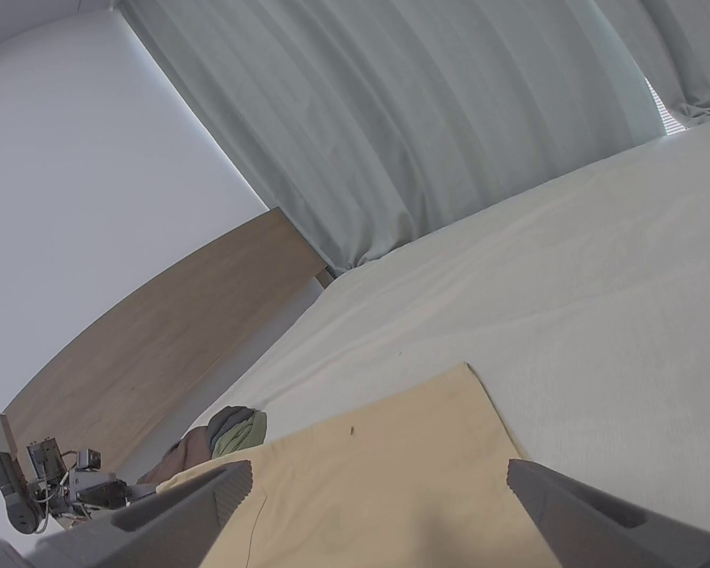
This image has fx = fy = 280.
> Between the surface at 228,231 and the surface at 442,505, what's closest to the camera?
The surface at 442,505
> Is it the surface at 550,109 or the surface at 404,551 that's closer to the camera?
The surface at 404,551
> Which is the more distant of the surface at 319,507 and the surface at 391,225?
The surface at 391,225
> How much distance separates the camera from the surface at 303,519?
0.199 m
> Roughly how far is the surface at 391,225 from the surface at 404,551 in the actual scene?
1.086 m
> how far is it the surface at 303,519 to the surface at 319,507
0.020 m
